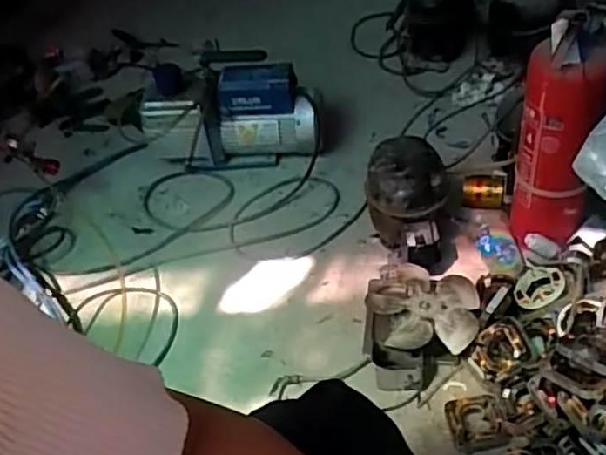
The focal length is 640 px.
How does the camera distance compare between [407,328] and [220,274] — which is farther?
[220,274]

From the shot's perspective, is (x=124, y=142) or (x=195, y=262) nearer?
(x=195, y=262)

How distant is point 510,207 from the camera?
1.19 metres

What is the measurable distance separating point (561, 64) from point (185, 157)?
0.81m

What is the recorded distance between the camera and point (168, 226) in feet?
4.41

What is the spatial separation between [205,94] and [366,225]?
42.9 cm

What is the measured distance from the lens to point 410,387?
0.98m

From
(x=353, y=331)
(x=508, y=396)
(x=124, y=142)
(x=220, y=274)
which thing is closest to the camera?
(x=508, y=396)

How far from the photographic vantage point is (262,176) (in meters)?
1.42

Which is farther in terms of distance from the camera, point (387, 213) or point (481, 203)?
point (481, 203)

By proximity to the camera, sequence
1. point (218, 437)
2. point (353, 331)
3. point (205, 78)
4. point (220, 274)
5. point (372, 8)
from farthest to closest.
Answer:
point (372, 8) → point (205, 78) → point (220, 274) → point (353, 331) → point (218, 437)

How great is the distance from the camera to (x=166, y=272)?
4.035 feet

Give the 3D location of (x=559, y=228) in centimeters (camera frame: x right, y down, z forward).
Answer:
(46.3, 0.3, 113.5)

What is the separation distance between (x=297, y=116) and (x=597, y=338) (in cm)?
77.6

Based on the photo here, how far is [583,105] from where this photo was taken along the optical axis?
3.222ft

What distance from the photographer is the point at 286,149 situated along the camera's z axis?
1.42 m

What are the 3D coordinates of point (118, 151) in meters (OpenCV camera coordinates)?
(-0.416, -0.169, 1.507)

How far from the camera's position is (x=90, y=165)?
5.023ft

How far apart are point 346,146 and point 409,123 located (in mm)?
192

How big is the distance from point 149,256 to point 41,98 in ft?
2.23

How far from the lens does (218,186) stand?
1.43 m

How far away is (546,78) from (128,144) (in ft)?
3.00

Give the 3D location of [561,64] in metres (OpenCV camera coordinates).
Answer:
(0.376, -0.236, 0.938)
